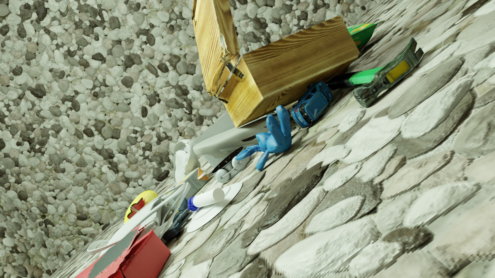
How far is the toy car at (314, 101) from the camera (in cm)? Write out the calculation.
Edge pixels: (328, 86), (296, 123)
True size parallel to the image plane ≈ 9.5 cm
Apparent size = √((328 - 296)² + (123 - 86)²) = 49 px
Focal length ≈ 350 px
Distance = focal length × true size / apparent size = 350 × 9.5 / 49 = 67.9 cm
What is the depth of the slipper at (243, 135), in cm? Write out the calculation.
Edge pixels: (197, 155), (281, 118)
True size parallel to the image plane ≈ 23.6 cm
Apparent size = √((281 - 197)² + (155 - 118)²) = 92 px
Distance = focal length × true size / apparent size = 350 × 23.6 / 92 = 89.8 cm
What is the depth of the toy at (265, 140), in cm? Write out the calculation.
Edge pixels: (281, 105), (238, 160)
True size parallel to the image plane ≈ 12.8 cm
Apparent size = √((281 - 238)² + (160 - 105)²) = 70 px
Distance = focal length × true size / apparent size = 350 × 12.8 / 70 = 64.0 cm
